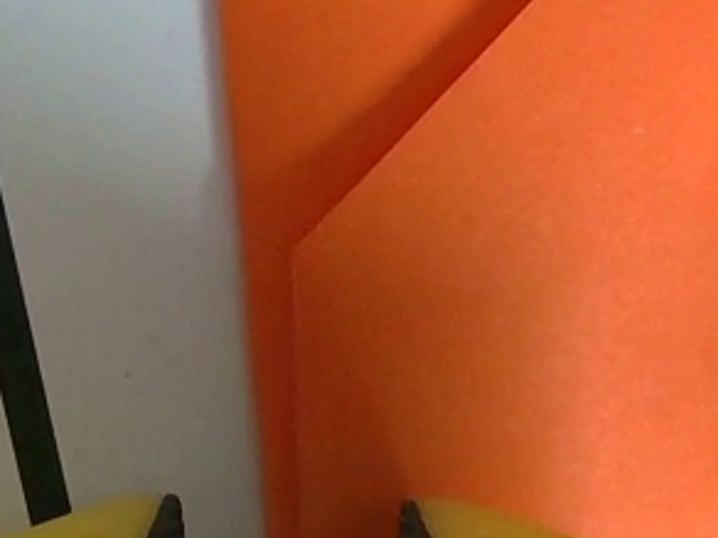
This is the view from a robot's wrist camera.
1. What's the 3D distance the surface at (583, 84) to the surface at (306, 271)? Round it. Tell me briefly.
Around 0.03 m, point to point.
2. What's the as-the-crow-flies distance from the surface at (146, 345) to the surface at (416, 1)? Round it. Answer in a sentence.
It's about 0.04 m.
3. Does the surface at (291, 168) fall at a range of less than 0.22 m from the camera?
yes
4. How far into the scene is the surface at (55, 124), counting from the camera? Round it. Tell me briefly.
Estimated at 0.09 m.
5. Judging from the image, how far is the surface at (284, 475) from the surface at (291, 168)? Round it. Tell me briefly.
Straight line: 0.03 m.
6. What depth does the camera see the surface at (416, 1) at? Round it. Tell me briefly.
Roughly 0.10 m.
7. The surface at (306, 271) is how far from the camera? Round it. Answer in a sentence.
I'd estimate 0.09 m.
